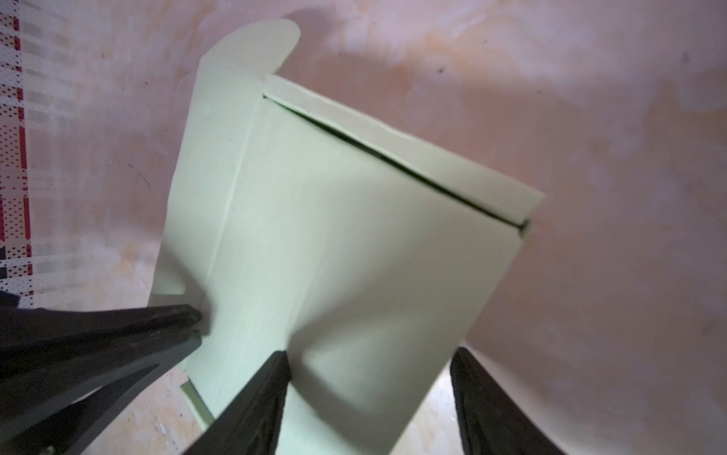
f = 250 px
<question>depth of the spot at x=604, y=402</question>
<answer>Approximately 0.086 metres.</answer>
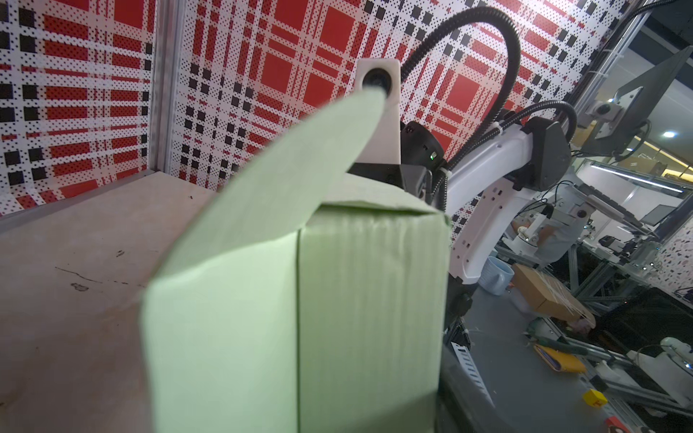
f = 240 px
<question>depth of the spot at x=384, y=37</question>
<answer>Approximately 0.602 metres.</answer>
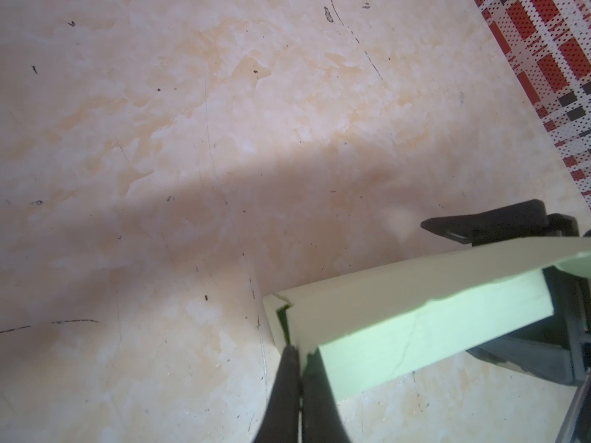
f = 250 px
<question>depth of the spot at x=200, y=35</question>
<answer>Approximately 0.240 metres.</answer>
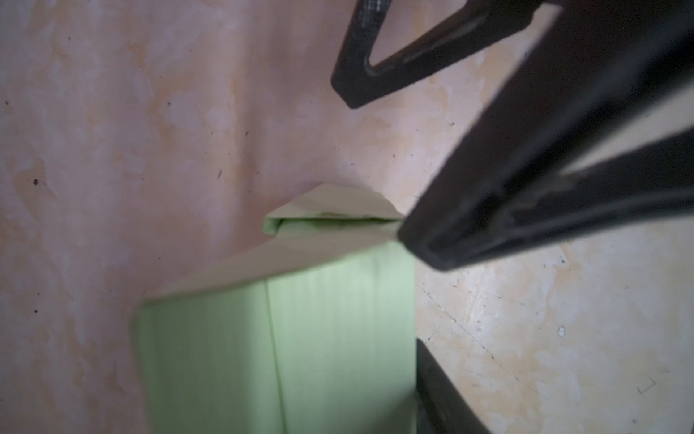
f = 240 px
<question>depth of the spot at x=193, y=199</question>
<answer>Approximately 0.179 metres.</answer>
